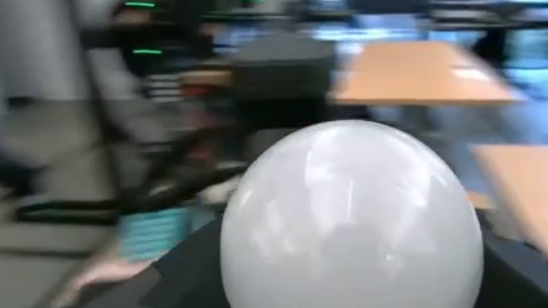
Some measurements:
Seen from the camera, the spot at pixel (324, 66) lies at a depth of 192 millimeters.
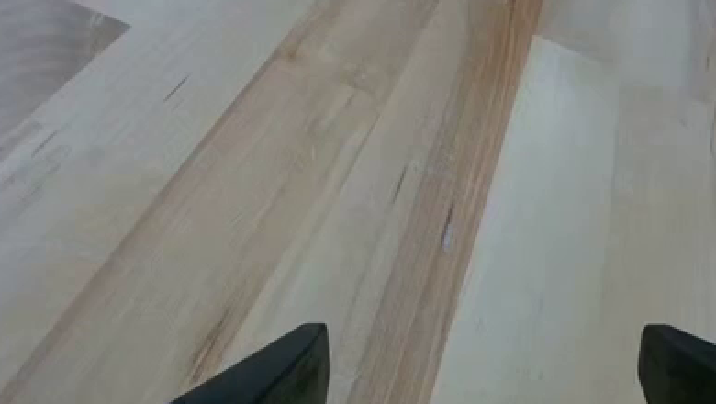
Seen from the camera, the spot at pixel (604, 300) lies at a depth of 189 millimeters.
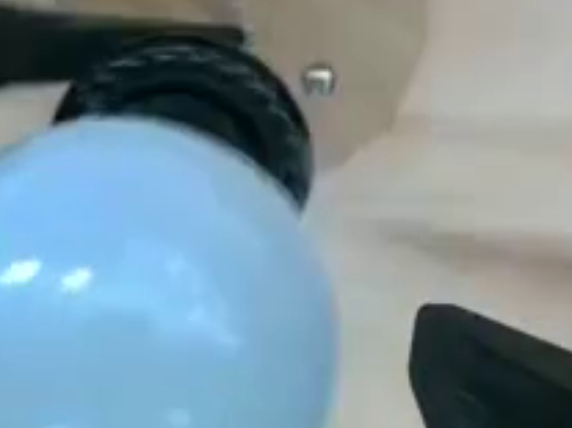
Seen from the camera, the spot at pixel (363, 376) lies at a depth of 425 millimeters.
